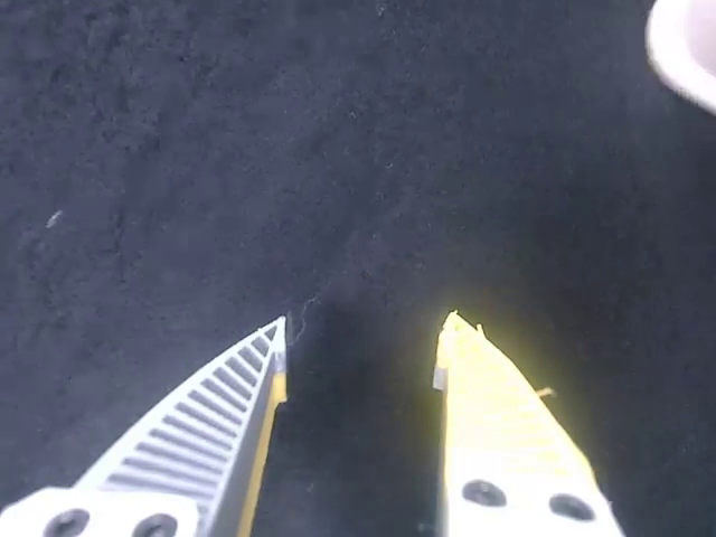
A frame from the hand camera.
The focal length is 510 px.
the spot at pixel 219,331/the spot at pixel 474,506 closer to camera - the spot at pixel 474,506
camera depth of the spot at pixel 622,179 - 15.1 centimeters
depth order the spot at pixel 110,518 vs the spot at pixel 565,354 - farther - the spot at pixel 565,354
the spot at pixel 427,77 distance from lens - 14.7 centimeters
